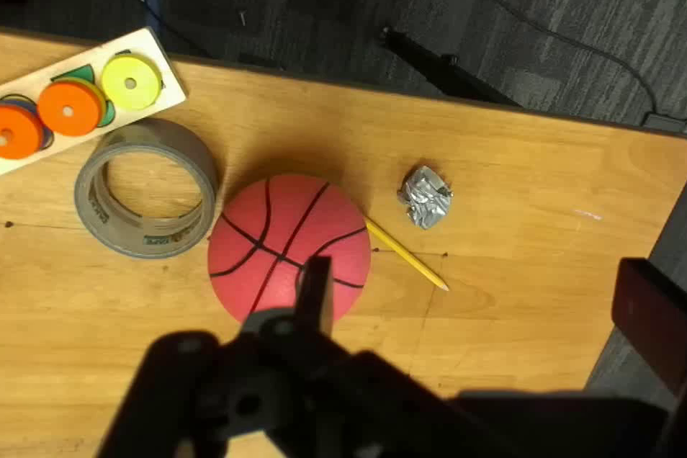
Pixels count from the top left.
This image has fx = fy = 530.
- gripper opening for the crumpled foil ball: 5.0 cm
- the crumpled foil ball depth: 44.6 cm
